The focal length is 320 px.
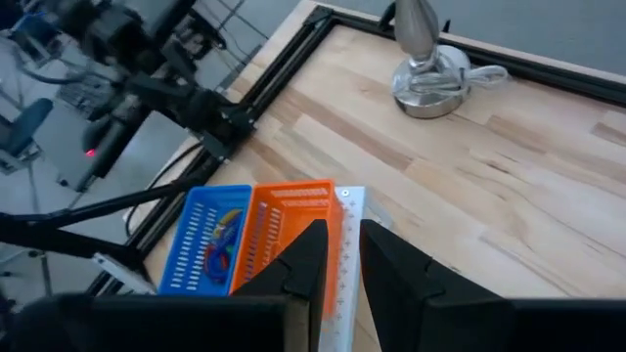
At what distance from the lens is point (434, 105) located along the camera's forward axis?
51.0 centimetres

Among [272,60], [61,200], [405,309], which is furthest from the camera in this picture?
[61,200]

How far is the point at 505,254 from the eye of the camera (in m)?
0.41

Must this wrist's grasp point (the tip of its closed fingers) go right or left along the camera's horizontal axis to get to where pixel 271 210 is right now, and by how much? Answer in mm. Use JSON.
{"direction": "left", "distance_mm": 64}

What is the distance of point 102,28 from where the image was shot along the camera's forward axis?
17.27 inches

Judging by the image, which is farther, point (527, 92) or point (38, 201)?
point (38, 201)

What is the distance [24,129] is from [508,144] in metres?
3.40

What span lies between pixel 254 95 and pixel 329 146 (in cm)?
26.7

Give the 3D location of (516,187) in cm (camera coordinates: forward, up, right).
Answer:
(43.5, -1.4, 28.2)

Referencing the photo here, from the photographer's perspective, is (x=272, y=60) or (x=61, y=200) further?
(x=61, y=200)

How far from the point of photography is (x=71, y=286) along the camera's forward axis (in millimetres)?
2210

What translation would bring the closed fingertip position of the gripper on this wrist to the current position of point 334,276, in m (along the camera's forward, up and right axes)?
(0.248, -0.093, 0.013)

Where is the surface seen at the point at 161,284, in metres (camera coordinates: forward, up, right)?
(0.407, -0.138, -0.195)

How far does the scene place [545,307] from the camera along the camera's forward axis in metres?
0.03

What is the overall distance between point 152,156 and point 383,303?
2567 mm

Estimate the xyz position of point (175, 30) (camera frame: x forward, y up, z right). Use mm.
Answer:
(997, 464, -435)

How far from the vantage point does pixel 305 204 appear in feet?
1.32

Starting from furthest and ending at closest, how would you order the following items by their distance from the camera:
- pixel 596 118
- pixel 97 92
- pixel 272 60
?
1. pixel 97 92
2. pixel 272 60
3. pixel 596 118

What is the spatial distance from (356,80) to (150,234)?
23.24 inches

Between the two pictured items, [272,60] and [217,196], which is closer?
[217,196]

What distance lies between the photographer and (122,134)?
954mm

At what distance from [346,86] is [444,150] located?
25.6 cm

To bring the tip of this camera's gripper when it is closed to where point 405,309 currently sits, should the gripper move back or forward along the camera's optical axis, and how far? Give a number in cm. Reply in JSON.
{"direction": "back", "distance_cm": 4.5}

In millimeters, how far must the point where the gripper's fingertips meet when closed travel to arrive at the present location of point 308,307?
54

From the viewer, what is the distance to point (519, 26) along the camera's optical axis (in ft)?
4.92

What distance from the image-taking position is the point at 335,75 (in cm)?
69.1

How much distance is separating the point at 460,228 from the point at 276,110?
1.536 feet
